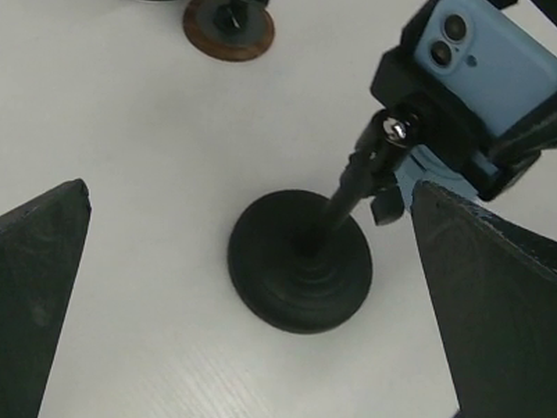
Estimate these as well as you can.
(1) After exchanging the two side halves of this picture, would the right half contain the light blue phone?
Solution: no
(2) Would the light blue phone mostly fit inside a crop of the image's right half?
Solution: yes
